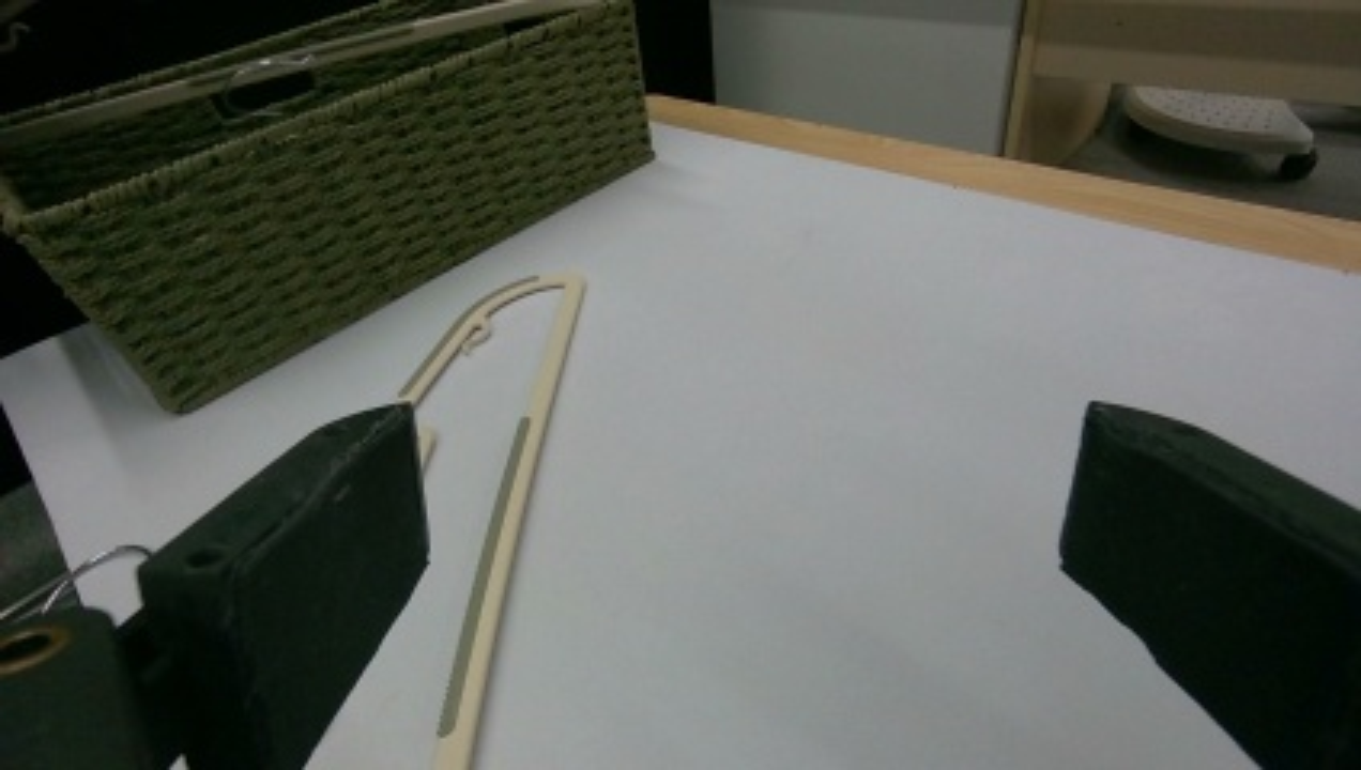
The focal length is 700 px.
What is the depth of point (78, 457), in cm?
36.9
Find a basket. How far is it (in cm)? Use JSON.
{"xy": [229, 232], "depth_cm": 36.6}
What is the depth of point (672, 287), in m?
0.410
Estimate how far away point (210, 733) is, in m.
0.060
